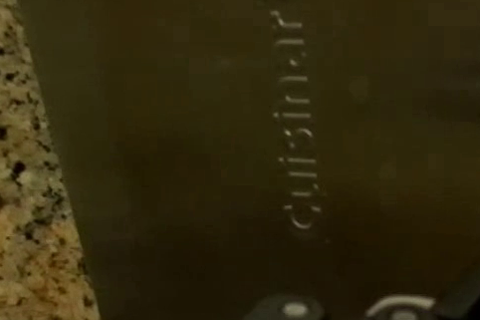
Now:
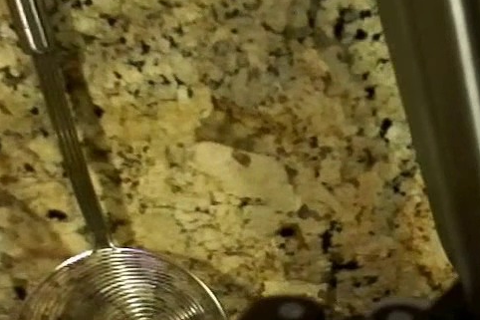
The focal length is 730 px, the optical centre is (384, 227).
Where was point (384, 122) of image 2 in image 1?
[17, 165]
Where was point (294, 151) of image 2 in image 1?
out of view
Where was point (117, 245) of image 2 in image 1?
out of view
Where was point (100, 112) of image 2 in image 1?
out of view
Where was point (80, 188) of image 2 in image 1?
out of view
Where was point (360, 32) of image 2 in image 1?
out of view
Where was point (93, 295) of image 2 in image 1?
out of view
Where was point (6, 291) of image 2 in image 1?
out of view
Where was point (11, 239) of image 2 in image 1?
out of view
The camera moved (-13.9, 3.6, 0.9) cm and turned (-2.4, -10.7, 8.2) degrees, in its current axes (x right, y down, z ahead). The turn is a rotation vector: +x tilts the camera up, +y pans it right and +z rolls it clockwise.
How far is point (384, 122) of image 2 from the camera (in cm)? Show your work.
Match in image 1: (17, 165)
Lens distortion: small
Without the rotation = (17, 165) rotated by (2.4, 10.7, -8.2) degrees = (167, 180)
Parallax in x = 167 - 384 = -217 px
Pixels from centre = 167 - 384 = -217 px
Depth = (focal length * move right - pixels from centre * move ahead) / parallax = (730 * (-13.9) - (-217) * 0.9) / (-217) = (-10147 - (-195.3)) / (-217) = -9951.7 / (-217) = 45.9 cm
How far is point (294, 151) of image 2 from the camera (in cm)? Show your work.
Match in image 1: out of view, so can't triangulate
Estimated depth ≈ 45.9 cm
